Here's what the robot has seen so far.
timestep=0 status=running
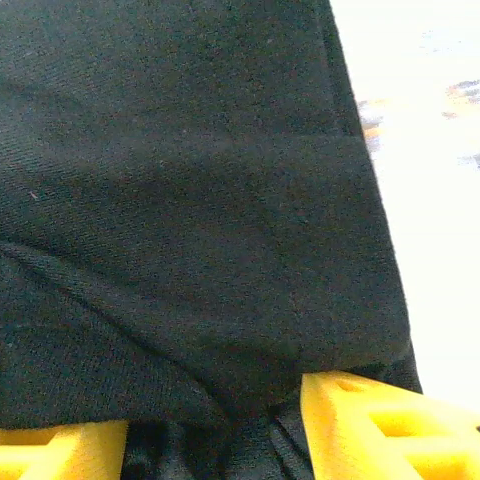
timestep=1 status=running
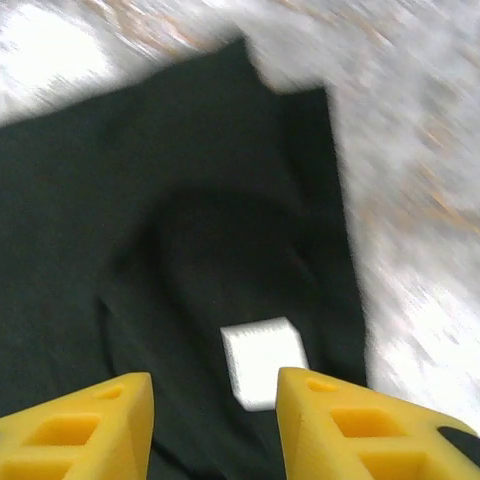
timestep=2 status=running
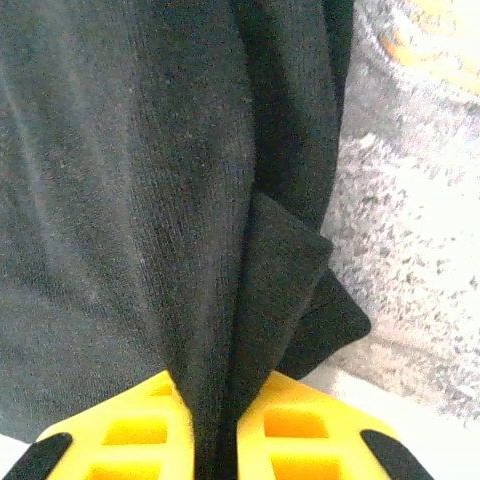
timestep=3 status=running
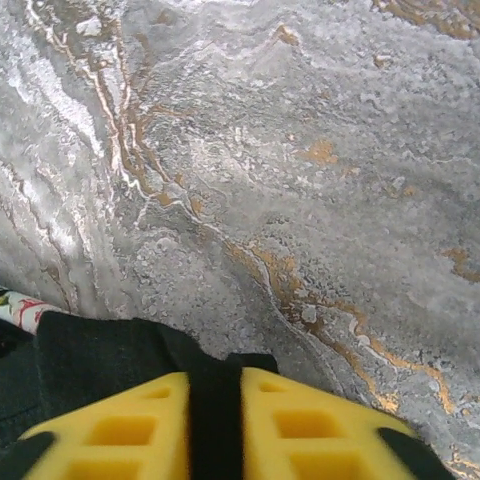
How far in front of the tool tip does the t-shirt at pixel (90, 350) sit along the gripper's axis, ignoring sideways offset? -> 0.7 in
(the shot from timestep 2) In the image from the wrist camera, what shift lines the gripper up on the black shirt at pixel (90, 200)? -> 1.4 in to the left, 1.4 in up
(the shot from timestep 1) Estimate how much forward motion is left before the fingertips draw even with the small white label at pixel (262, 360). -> 1.9 in
